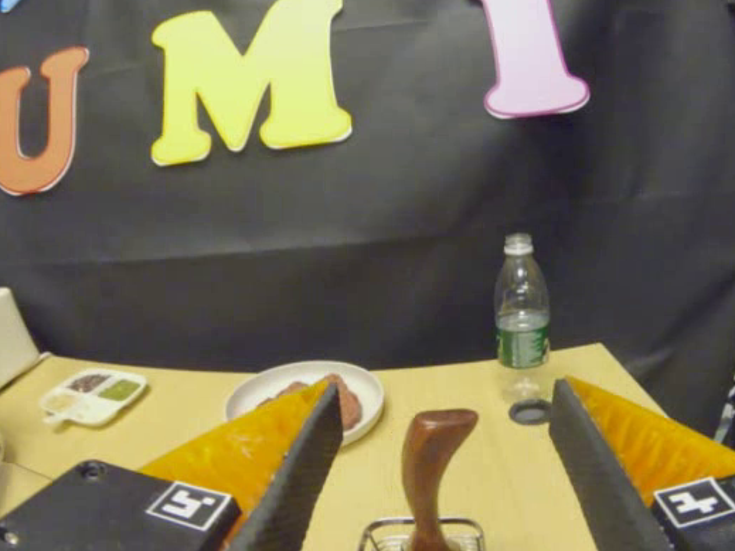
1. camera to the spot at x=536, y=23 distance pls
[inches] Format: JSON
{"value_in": 22.7}
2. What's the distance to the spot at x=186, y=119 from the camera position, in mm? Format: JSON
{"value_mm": 689}
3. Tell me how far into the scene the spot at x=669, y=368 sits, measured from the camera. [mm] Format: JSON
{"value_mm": 753}
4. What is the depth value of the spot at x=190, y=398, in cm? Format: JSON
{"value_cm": 62.0}
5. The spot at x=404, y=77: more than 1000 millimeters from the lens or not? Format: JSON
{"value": false}
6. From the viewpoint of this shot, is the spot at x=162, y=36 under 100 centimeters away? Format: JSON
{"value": true}
